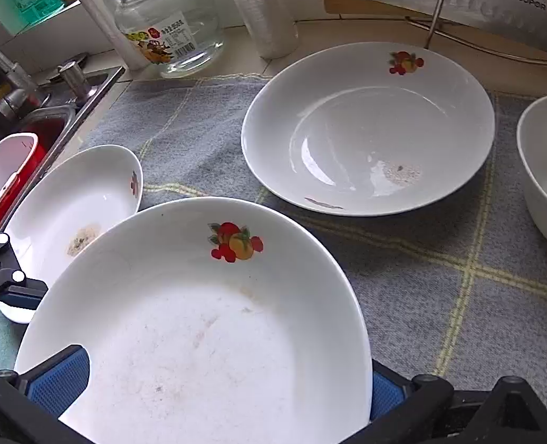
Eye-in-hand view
From the camera's viewpoint, the farther of the spot at (351, 189) and the spot at (459, 243) is the spot at (351, 189).
From the camera's viewpoint, the farther of the spot at (366, 250) and the spot at (460, 368) is the spot at (366, 250).
From the camera's viewpoint, the farther of the spot at (483, 311) and the spot at (513, 385) is the spot at (483, 311).
The depth of the spot at (320, 367) is 13cm.
The estimated distance from the spot at (460, 368) to the spot at (351, 189) is 14cm.
